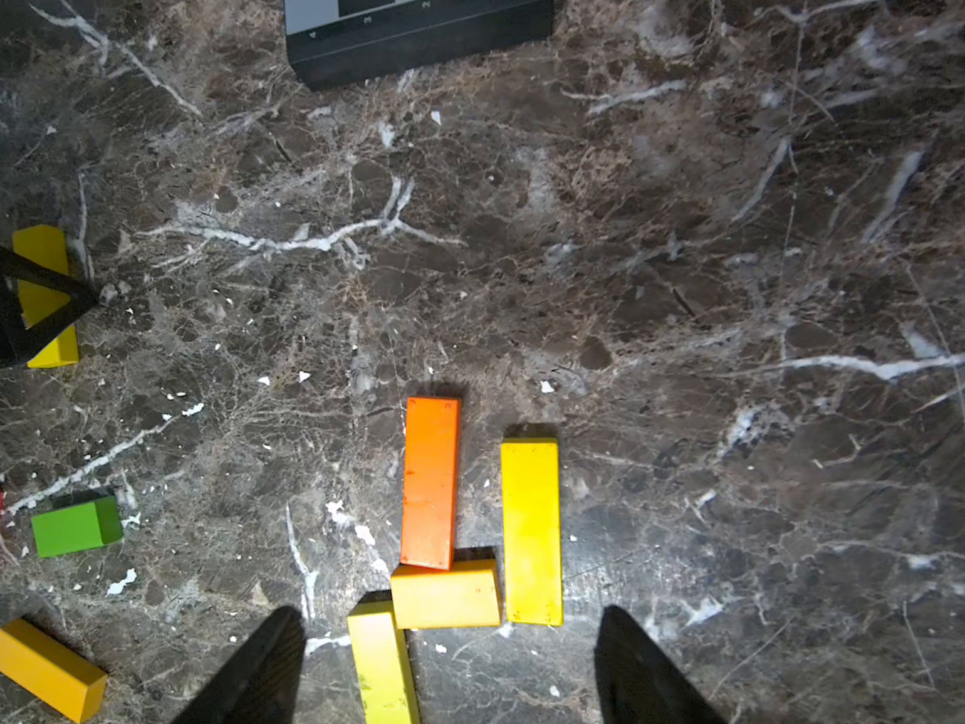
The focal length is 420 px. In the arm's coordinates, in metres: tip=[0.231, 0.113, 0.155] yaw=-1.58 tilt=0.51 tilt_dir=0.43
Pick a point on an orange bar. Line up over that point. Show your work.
Orange bar: at (432, 415)
Going straight down, the gripper lands at: (506, 481)
Error right in the picture ≈ -0.040 m
Error up in the picture ≈ 0.033 m
Picture right, in the arm's axes = (cos(yaw), sin(yaw)) = (cos(-1.58), sin(-1.58)) = (-0.009, -1.000)
Picture up, in the arm's axes = (-sin(yaw), cos(yaw)) = (1.000, -0.009)
Move = error right × picture right + error up × picture up = -0.040 × (-0.009, -1.000) + 0.033 × (1.000, -0.009) = (0.033, 0.040) m
Target = tip + move = (0.231, 0.113) + (0.033, 0.040) = (0.264, 0.153) m
Distance to move = √(0.033² + 0.040²) = 0.052 m
Lined up before moving (within 0.02 m)? 0.052 ≥ 0.02, so no
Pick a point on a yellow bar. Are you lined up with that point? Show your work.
Yellow bar: at (528, 454)
Going straight down, the gripper lands at: (506, 481)
Error right in the picture ≈ 0.012 m
Error up in the picture ≈ 0.014 m
Picture right, in the arm's axes = (cos(yaw), sin(yaw)) = (cos(-1.58), sin(-1.58)) = (-0.009, -1.000)
Picture up, in the arm's axes = (-sin(yaw), cos(yaw)) = (1.000, -0.009)
Move = error right × picture right + error up × picture up = 0.012 × (-0.009, -1.000) + 0.014 × (1.000, -0.009) = (0.014, -0.012) m
Target = tip + move = (0.231, 0.113) + (0.014, -0.012) = (0.245, 0.101) m
Distance to move = √(0.014² + (-0.012)²) = 0.018 m
Lined up (within 0.02 m)? 0.018 < 0.02, so yes
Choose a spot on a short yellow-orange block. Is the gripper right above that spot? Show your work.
Short yellow-orange block: at (31, 658)
Going straight down, the gripper lands at: (506, 481)
Error right in the picture ≈ -0.343 m
Error up in the picture ≈ -0.141 m
Picture right, in the arm's axes = (cos(yaw), sin(yaw)) = (cos(-1.58), sin(-1.58)) = (-0.009, -1.000)
Picture up, in the arm's axes = (-sin(yaw), cos(yaw)) = (1.000, -0.009)
Move = error right × picture right + error up × picture up = -0.343 × (-0.009, -1.000) + (-0.141) × (1.000, -0.009) = (-0.138, 0.344) m
Target = tip + move = (0.231, 0.113) + (-0.138, 0.344) = (0.093, 0.457) m
Distance to move = √((-0.138)² + 0.344²) = 0.371 m
Lined up (within 0.02 m)? 0.371 ≥ 0.02, so no
